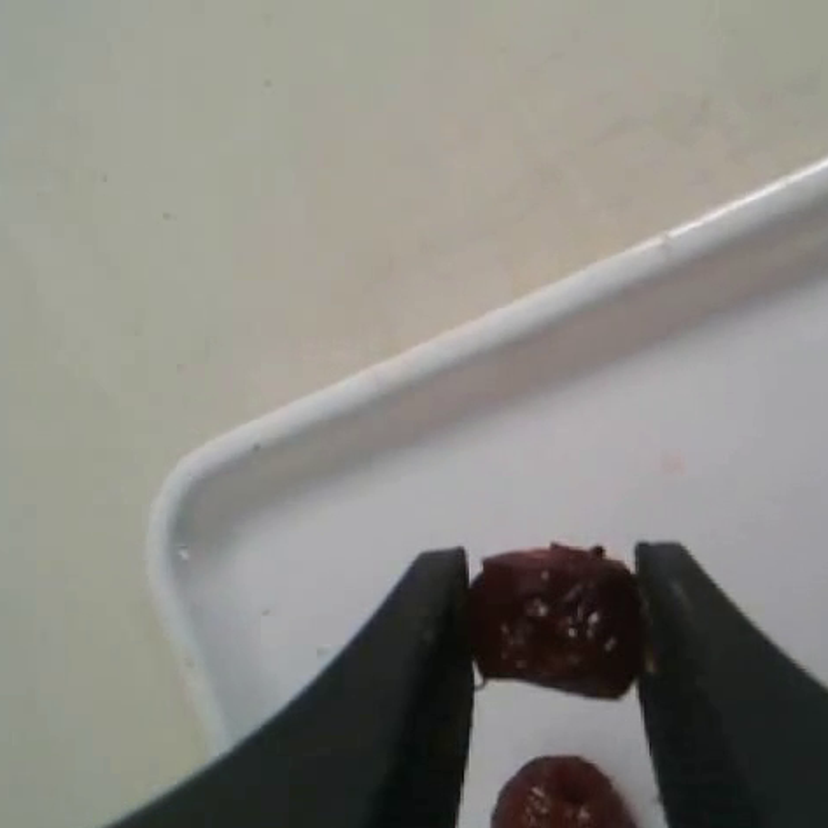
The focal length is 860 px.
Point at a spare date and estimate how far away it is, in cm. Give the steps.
Position in the image: (564, 802)
Opposite edges: (498, 797), (622, 797)
Apparent size = 622 - 498 = 124 px
Actual size ≈ 2.6 cm
Distance = focal length * actual size / apparent size = 860 * 2.6 / 124 = 18.0 cm
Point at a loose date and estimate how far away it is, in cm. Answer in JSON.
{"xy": [554, 625], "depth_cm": 11.2}
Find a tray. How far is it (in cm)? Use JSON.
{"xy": [508, 343], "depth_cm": 18.4}
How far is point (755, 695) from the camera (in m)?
0.078
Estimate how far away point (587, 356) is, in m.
0.181
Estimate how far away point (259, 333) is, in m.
0.207
